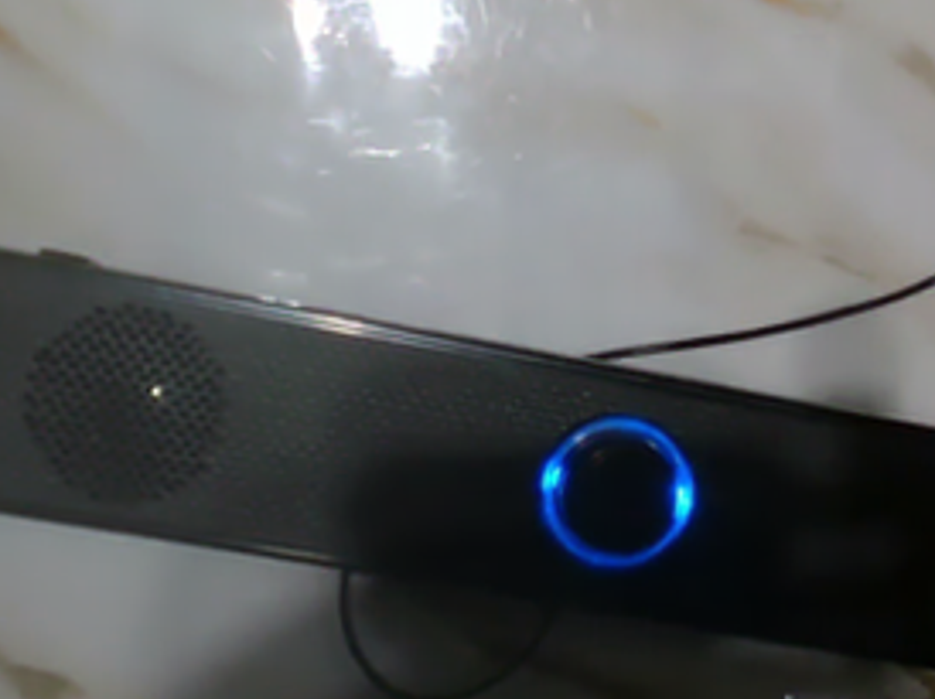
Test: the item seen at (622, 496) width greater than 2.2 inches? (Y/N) N
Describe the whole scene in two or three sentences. A long black device that looks like a computer soundbar lies at a slant across a glossy, pale marble-patterned surface. It has a round perforated grille on the left and a glowing blue ring to the right of it, with thin black cable visible above and below. A bright light reflects off the surface near the top of the photo.
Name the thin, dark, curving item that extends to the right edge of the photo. A black cable
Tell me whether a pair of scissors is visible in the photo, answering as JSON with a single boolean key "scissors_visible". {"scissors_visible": false}
